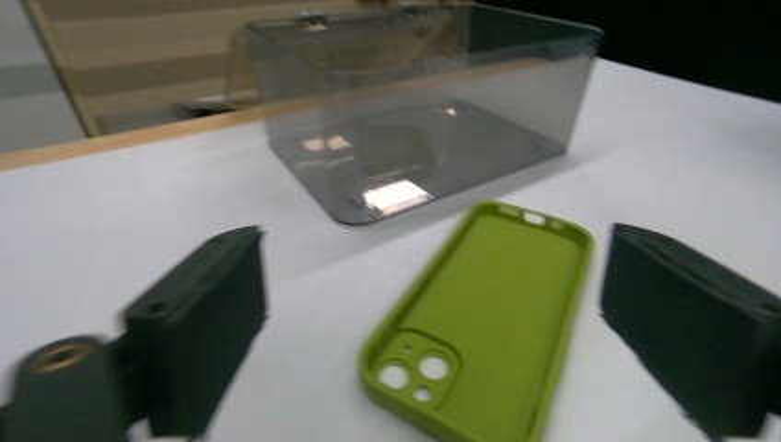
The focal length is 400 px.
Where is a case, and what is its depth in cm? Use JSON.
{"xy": [483, 312], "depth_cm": 20.0}
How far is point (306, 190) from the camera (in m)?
0.295
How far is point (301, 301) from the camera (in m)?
0.208
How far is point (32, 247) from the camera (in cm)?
24.1
